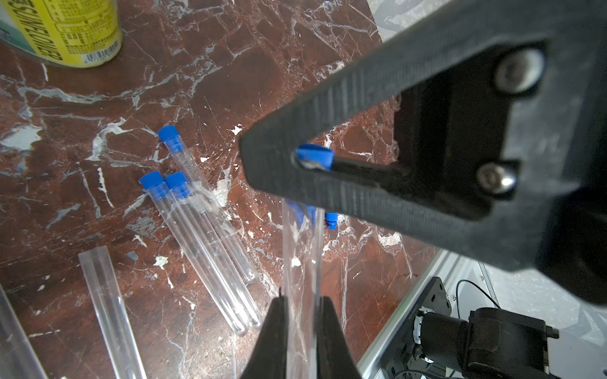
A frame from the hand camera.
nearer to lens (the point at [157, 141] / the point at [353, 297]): the point at [157, 141]
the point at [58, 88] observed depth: 16.6 cm
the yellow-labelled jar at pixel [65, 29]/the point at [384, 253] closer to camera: the yellow-labelled jar at pixel [65, 29]
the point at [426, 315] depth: 33.2 cm
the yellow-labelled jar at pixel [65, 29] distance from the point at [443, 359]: 50.8 cm
